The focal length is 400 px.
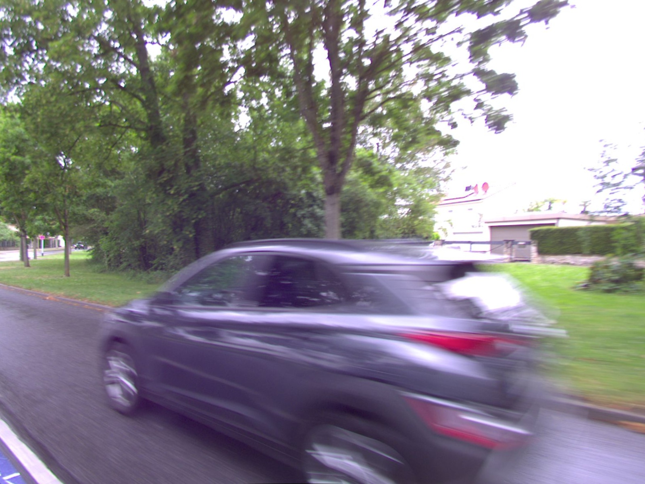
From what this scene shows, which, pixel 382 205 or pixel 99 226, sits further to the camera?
pixel 99 226

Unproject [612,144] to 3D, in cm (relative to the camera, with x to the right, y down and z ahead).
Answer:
(899, -296, 1306)

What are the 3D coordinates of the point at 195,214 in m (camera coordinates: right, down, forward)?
(-4.14, -0.87, 12.84)

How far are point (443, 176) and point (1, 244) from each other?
79.6 metres

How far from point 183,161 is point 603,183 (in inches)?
568

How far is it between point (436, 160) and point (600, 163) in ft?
32.7

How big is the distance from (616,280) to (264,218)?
11.9 m

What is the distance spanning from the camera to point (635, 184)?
12.9m

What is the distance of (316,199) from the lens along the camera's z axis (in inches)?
579

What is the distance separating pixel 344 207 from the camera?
1740cm

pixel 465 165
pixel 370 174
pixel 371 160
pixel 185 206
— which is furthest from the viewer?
pixel 465 165

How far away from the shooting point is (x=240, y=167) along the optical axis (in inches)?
552

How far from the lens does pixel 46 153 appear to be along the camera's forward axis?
12310mm

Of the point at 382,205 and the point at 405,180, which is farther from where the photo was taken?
the point at 382,205

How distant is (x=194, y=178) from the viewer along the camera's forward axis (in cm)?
1268

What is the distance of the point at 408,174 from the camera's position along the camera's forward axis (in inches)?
585

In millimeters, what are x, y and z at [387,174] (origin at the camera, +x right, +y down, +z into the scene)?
(1880, -1931, 11864)

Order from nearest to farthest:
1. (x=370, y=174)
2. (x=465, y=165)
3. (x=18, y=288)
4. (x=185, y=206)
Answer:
(x=370, y=174), (x=185, y=206), (x=18, y=288), (x=465, y=165)

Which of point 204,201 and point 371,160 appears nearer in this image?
point 371,160

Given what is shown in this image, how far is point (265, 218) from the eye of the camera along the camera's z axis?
15457 mm

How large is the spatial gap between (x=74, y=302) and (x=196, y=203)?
15.3ft

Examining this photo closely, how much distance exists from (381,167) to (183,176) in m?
6.31

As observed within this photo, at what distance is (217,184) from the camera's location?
56.9 feet
